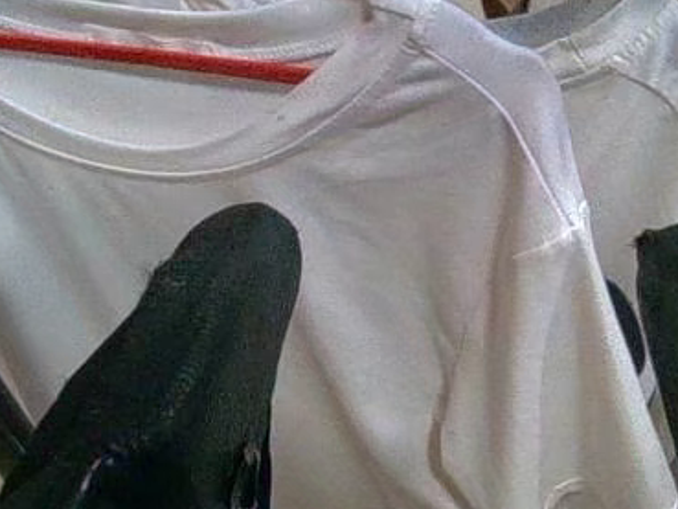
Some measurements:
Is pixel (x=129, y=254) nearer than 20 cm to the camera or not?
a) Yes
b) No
b)
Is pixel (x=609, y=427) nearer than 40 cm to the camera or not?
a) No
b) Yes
b)
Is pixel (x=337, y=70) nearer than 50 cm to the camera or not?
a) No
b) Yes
b)
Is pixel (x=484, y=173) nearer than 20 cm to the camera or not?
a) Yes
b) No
b)
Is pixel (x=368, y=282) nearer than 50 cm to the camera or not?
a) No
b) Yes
b)
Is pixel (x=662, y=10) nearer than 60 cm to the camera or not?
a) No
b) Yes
b)
